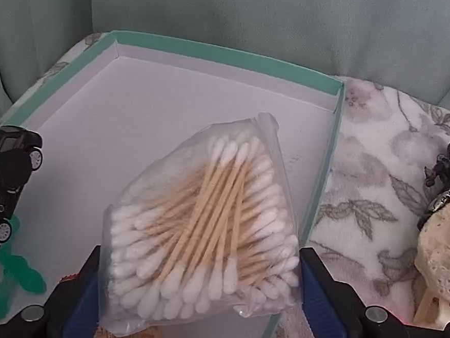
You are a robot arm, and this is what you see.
the swab bag span across:
6.7 cm
